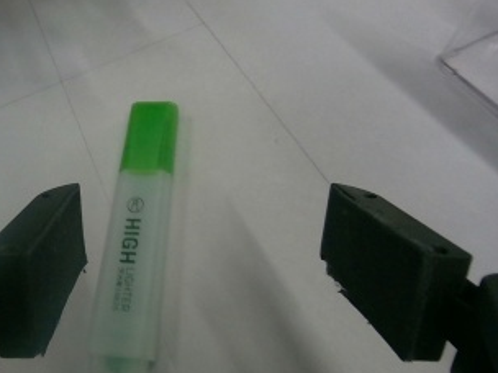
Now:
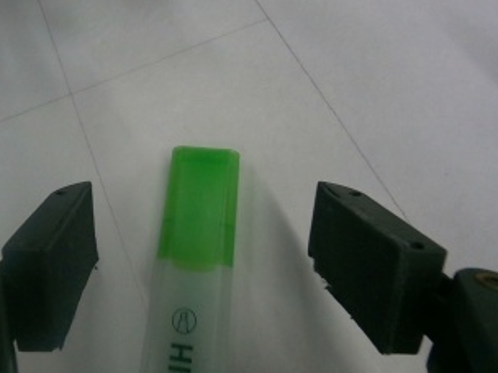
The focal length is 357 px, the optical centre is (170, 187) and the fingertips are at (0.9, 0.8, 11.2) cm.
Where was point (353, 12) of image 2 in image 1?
[263, 14]
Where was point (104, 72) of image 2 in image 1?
[85, 65]
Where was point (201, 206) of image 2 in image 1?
[148, 135]
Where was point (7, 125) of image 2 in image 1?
[14, 105]
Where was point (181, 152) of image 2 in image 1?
[135, 105]
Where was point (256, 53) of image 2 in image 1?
[194, 45]
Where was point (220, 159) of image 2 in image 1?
[162, 107]
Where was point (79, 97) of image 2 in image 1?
[67, 83]
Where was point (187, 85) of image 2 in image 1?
[145, 70]
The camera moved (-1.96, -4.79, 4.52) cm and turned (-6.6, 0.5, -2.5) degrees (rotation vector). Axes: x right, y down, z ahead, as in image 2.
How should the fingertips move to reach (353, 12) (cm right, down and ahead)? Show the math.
In image 1: (263, 14)
Lens distortion: small
Without the rotation = (263, 14) rotated by (6.6, -0.5, 2.5) degrees = (275, -35)
Shift in x = 275 − 353 = -78 px
Pixels from centre = 275 − 170 = 105 px
Depth = (focal length × move right − pixels from centre × move ahead) / shift = (357 × (-1.96) − 105 × 4.52) / (-78) = (-699.72 − 474.6) / (-78) = -1174.32 / (-78) = 15.1 cm
Right of the camera = (x − centre x) × depth / focal length = (353 − 170) × 15.1 / 357 = 7.7 cm
Down from the camera = (y − centre y) × depth / focal length = (12 − 187) × 15.1 / 357 = -7.4 cm
From the fingertips = (right, down, depth) − fingertips = (7.7, -7.4, 15.1) − (0.9, 0.8, 11.2) = (6.8, -8.2, 3.9) cm
Between the fingers? no
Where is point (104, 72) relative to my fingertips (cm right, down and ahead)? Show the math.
In image 1: (85, 65)
Lens distortion: small
Without the rotation = (85, 65) rotated by (6.6, -0.5, 2.5) degrees = (84, 13)
Shift in y = 13 − 72 = -59 px
Pixels from centre = 13 − 187 = -174 px
Depth = (focal length × move down − pixels from centre × move ahead) / shift = (357 × (-4.79) − (-174) × 4.52) / (-59) = (-1710.03 − (-786.48)) / (-59) = -923.55 / (-59) = 15.7 cm
Right of the camera = (x − centre x) × depth / focal length = (104 − 170) × 15.7 / 357 = -2.9 cm
Down from the camera = (y − centre y) × depth / focal length = (72 − 187) × 15.7 / 357 = -5.1 cm
From the fingertips = (right, down, depth) − fingertips = (-2.9, -5.1, 15.7) − (0.9, 0.8, 11.2) = (-3.8, -5.9, 4.5) cm
Between the fingers? no
